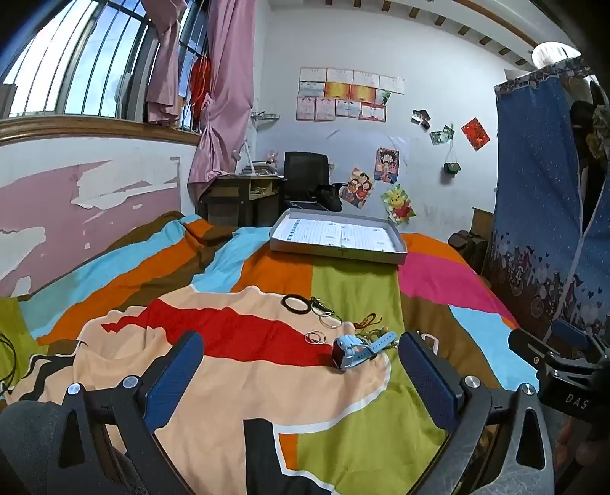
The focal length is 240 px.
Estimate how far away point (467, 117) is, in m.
1.767
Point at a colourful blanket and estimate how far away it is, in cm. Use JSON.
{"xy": [265, 401], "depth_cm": 25.0}
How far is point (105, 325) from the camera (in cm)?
38.1
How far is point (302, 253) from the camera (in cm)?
58.7
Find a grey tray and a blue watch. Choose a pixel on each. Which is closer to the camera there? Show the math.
Grey tray: at (289, 246), depth ≈ 55.9 cm
Blue watch: at (346, 356), depth ≈ 30.4 cm
Comparison: 30.4 < 55.9
Closer to the camera: blue watch
